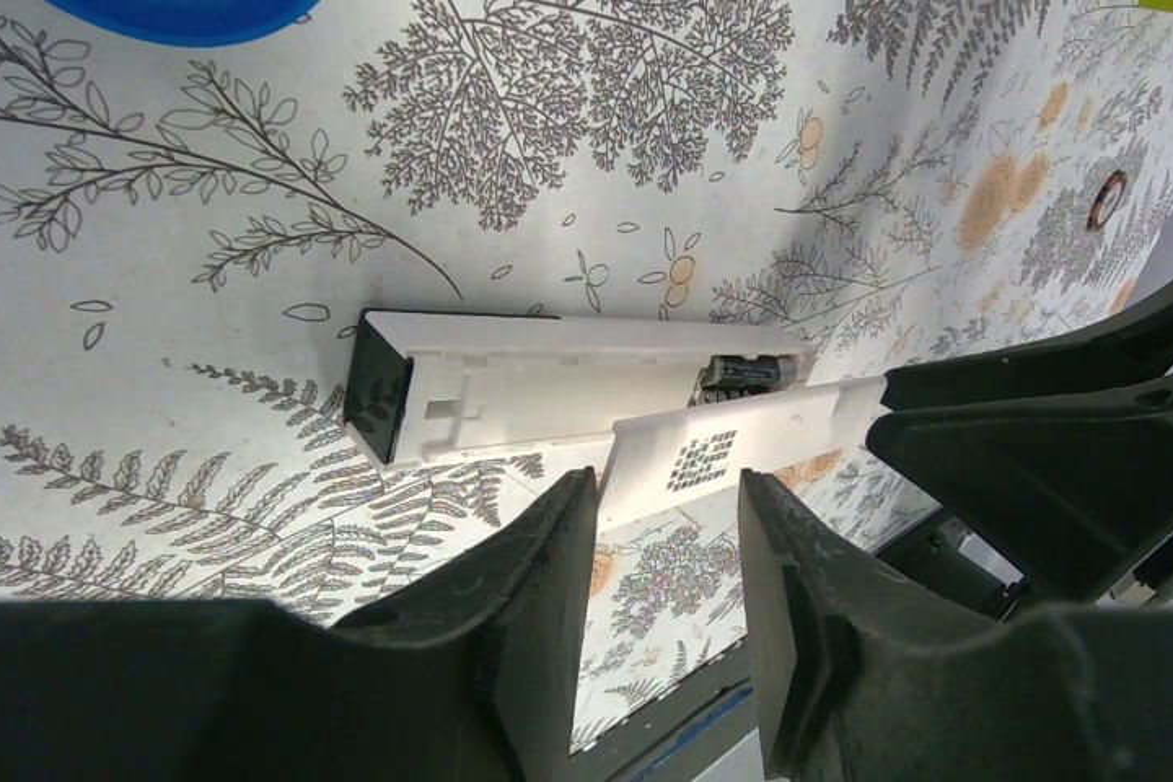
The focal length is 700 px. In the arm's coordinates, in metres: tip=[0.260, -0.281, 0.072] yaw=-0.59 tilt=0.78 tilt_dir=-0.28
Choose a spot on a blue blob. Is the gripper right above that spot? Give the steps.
Blue blob: at (191, 31)
Going straight down, the gripper lands at: (641, 460)
Offset right in the picture: about -0.048 m
Offset up in the picture: about 0.087 m
Picture right, in the arm's axes = (cos(yaw), sin(yaw)) = (cos(-0.59), sin(-0.59)) = (0.831, -0.556)
Picture up, in the arm's axes = (-sin(yaw), cos(yaw)) = (0.556, 0.831)
Move = offset right * picture right + offset up * picture up = -0.048 * (0.831, -0.556) + 0.087 * (0.556, 0.831) = (0.008, 0.099) m
Target = tip + move = (0.260, -0.281) + (0.008, 0.099) = (0.268, -0.182) m
Length of the move = sqrt(0.008^2 + 0.099^2) = 0.099 m
Lined up (within 0.02 m)? 0.099 >= 0.02, so no
